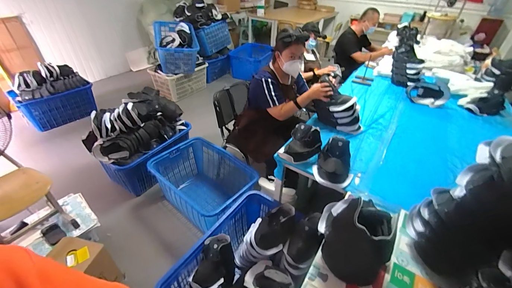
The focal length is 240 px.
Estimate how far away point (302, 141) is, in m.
1.21
